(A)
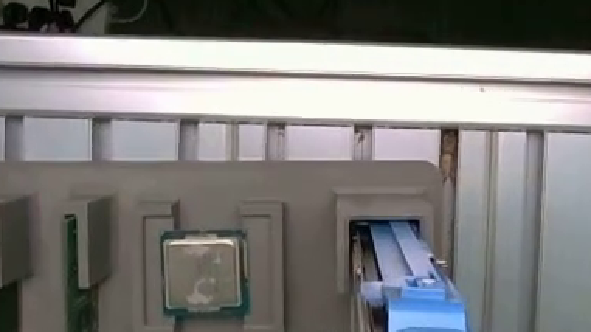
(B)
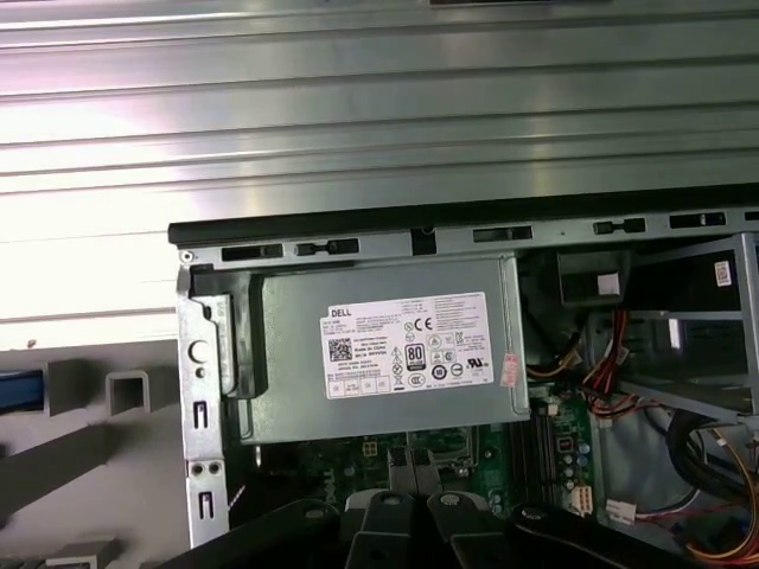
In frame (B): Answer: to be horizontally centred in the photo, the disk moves right.
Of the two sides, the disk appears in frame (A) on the right.
